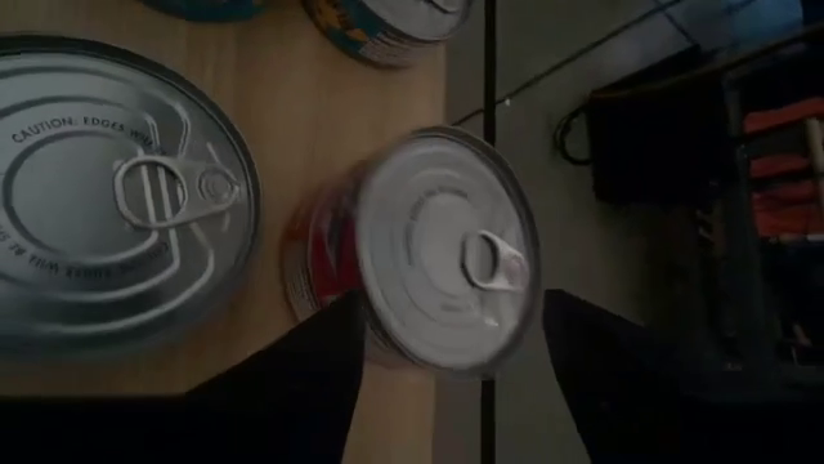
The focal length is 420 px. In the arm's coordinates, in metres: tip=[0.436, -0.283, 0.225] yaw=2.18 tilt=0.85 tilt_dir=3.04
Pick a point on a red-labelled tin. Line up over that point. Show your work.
Red-labelled tin: pixel (431, 251)
Where the gripper would land: (412, 308)
Gap right in the image ≈ 0.007 m
Gap up in the image ≈ 0.017 m
Image right, in the arm's axes = (cos(yaw), sin(yaw)) = (cos(2.18), sin(2.18)) = (-0.572, 0.820)
Image up, in the arm's axes = (-sin(yaw), cos(yaw)) = (-0.820, -0.572)
Move = gap right · image right + gap up · image up = 0.007 · (-0.572, 0.820) + 0.017 · (-0.820, -0.572) = (-0.018, -0.004) m
New position = tip + move = (0.436, -0.283) + (-0.018, -0.004) = (0.418, -0.287) m
Length of the move = √((-0.018)² + (-0.004)²) = 0.018 m
Already lined up (within 0.02 m)? 0.018 < 0.02, so yes
